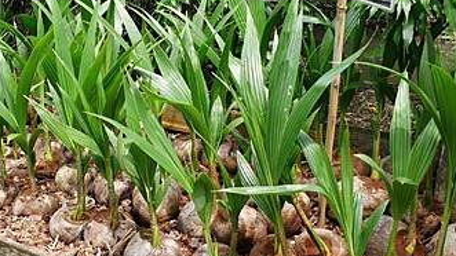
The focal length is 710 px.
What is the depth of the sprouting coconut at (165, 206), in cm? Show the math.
Endpoints: (131, 202), (182, 202)
Real span ≈ 12.8 cm
Apparent span = 182 - 131 = 51 px
Distance from the camera = focal length × real span / apparent span = 710 × 12.8 / 51 = 178.2 cm
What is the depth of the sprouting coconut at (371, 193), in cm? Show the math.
Endpoints: (356, 175), (369, 214)
Real span ≈ 10.0 cm
Apparent span = √((369 - 356)² + (214 - 175)²) = 41 px
Distance from the camera = focal length × real span / apparent span = 710 × 10.0 / 41 = 173.2 cm
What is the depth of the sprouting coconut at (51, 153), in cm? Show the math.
Endpoints: (49, 137), (49, 176)
Real span ≈ 11.5 cm
Apparent span = 176 - 137 = 39 px
Distance from the camera = focal length × real span / apparent span = 710 × 11.5 / 39 = 209.4 cm
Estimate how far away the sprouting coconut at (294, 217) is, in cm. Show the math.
Endpoints: (296, 195), (296, 232)
Real span ≈ 8.7 cm
Apparent span = 232 - 195 = 37 px
Distance from the camera = focal length × real span / apparent span = 710 × 8.7 / 37 = 166.9 cm
